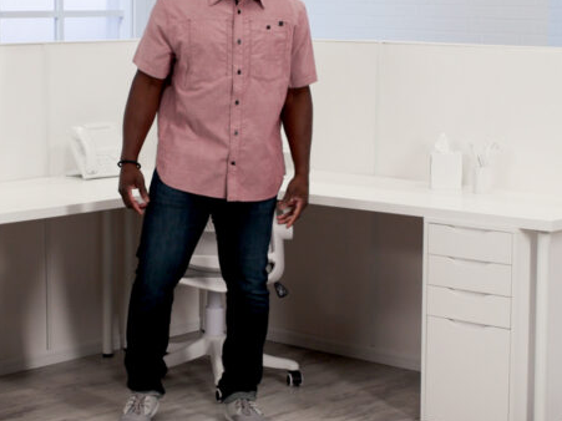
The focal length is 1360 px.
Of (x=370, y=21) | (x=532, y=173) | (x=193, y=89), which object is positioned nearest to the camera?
(x=193, y=89)

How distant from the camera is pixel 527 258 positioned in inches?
148

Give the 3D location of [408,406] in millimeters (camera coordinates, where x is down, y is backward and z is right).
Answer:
(589, -4167, 379)

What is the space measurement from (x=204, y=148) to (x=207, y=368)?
1153mm

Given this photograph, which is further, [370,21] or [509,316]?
[370,21]

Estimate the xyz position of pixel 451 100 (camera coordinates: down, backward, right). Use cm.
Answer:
(-35, -439, 54)

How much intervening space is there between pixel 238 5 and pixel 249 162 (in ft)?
1.37

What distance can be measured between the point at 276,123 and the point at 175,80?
0.98 ft

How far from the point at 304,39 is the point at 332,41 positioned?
3.15 ft

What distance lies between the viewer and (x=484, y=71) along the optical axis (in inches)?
169

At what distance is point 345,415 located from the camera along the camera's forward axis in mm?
4051

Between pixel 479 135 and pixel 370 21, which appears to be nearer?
pixel 479 135

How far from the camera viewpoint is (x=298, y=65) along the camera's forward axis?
3.72 meters

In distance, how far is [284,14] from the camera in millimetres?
3659

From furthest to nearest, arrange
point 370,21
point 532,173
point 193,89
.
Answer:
point 370,21
point 532,173
point 193,89

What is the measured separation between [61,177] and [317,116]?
916 millimetres

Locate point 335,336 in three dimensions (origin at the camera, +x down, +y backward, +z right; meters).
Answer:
(0.44, -4.80, 0.19)

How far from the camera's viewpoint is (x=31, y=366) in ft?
14.8

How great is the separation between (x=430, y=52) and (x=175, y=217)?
1.19 meters

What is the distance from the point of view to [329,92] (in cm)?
467

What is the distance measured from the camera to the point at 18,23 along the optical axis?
6.63 meters

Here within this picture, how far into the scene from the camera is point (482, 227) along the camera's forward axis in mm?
3787

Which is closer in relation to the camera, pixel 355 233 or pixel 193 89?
pixel 193 89
